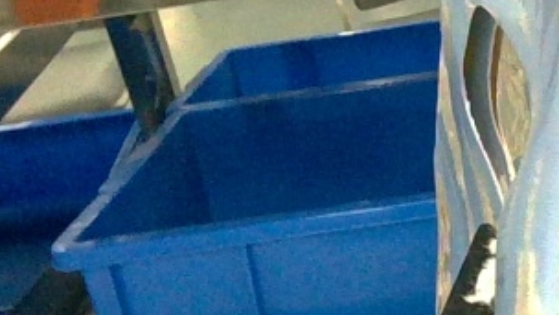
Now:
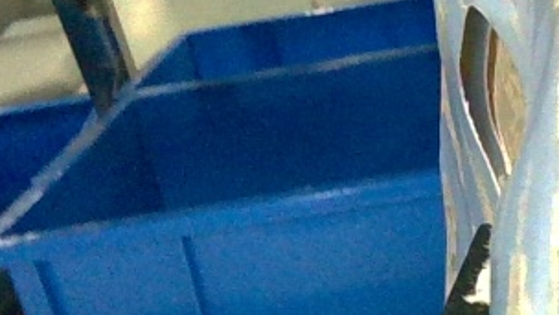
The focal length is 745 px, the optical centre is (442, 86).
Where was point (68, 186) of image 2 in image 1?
[132, 195]
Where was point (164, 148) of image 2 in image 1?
[213, 161]
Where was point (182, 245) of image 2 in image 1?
[245, 253]
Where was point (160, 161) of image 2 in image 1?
[209, 173]
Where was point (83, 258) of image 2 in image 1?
[152, 263]
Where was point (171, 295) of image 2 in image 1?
[232, 300]
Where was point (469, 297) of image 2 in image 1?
on the gripper
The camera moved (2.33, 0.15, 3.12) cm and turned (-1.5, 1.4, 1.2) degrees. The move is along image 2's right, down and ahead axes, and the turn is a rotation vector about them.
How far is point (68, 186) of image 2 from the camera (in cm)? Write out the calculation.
Match in image 1: (132, 195)
Lens distortion: small
Without the rotation = (132, 195) rotated by (1.5, -1.4, -1.2) degrees = (114, 183)
Parallax in x = 114 - 68 = 46 px
Pixels from centre = 114 - 442 = -328 px
Depth = (focal length · move right - pixels from centre · move ahead) / parallax = (745 · 2.33 - (-328) · 3.12) / 46 = (1735.85 - (-1023.36)) / 46 = 2759.21 / 46 = 60.0 cm
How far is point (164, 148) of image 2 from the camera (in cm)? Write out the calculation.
Match in image 1: (213, 161)
Lens distortion: small
Without the rotation = (213, 161) rotated by (1.5, -1.4, -1.2) degrees = (195, 147)
Parallax in x = 195 - 164 = 31 px
Pixels from centre = 195 - 442 = -247 px
Depth = (focal length · move right - pixels from centre · move ahead) / parallax = (745 · 2.33 - (-247) · 3.12) / 31 = (1735.85 - (-770.64)) / 31 = 2506.49 / 31 = 80.9 cm
